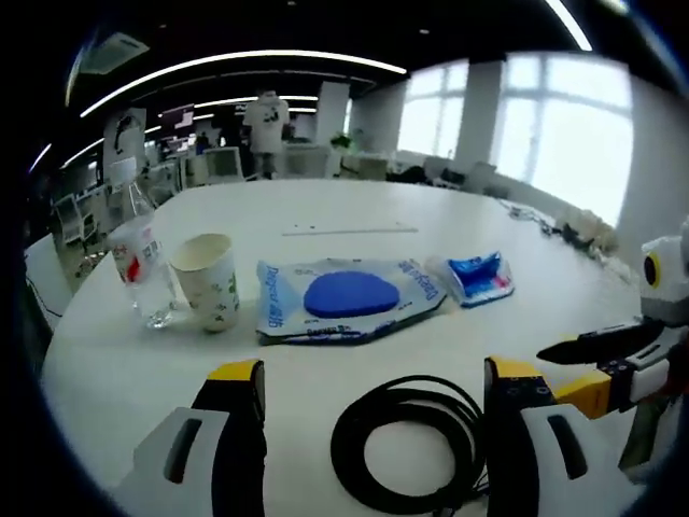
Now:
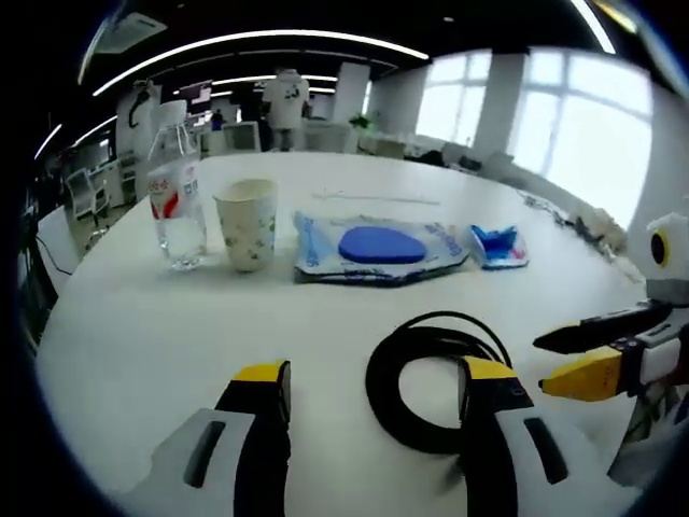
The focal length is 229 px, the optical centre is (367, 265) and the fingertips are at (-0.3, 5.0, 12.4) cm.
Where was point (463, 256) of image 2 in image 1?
[439, 299]
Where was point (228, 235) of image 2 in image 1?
[189, 299]
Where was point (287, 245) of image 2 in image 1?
[254, 298]
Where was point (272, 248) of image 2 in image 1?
[237, 306]
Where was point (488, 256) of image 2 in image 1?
[467, 293]
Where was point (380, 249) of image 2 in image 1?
[348, 299]
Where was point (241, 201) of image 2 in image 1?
[193, 271]
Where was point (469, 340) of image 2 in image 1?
[444, 401]
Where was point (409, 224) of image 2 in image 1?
[381, 264]
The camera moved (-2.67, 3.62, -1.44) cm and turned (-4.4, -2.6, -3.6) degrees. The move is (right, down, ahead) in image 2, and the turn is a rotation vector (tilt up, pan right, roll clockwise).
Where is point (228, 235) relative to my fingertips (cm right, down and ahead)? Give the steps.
Same point in image 1: (189, 299)
Lens distortion: too large to triangulate
Estimated depth ≈ 18.2 cm
Right of the camera ≈ -12.8 cm
Down from the camera ≈ -2.8 cm
From the fingertips = (right, down, depth) - fingertips = (-12.8, -2.8, 18.2) - (-0.3, 5.0, 12.4) = (-12.5, -7.8, 5.8) cm
Between the fingers? no
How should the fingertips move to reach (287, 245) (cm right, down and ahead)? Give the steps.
Same point in image 1: (254, 298)
Lens distortion: too large to triangulate
Estimated depth ≈ 26.5 cm
Right of the camera ≈ -9.6 cm
Down from the camera ≈ -2.5 cm
From the fingertips = (right, down, depth) - fingertips = (-9.6, -2.5, 26.5) - (-0.3, 5.0, 12.4) = (-9.3, -7.5, 14.1) cm
Between the fingers? no
